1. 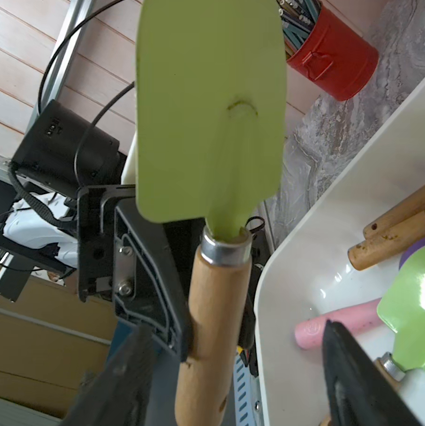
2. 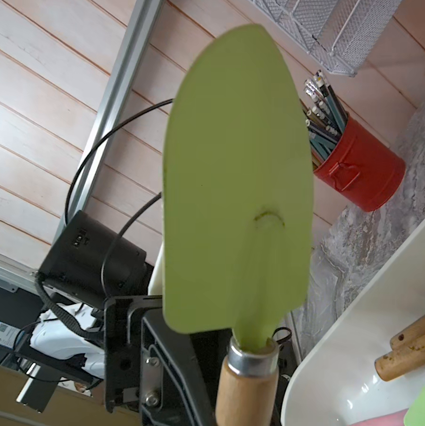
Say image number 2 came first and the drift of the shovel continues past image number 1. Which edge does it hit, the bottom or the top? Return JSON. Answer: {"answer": "the top"}
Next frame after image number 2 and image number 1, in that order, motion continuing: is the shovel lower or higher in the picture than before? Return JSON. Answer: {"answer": "higher"}
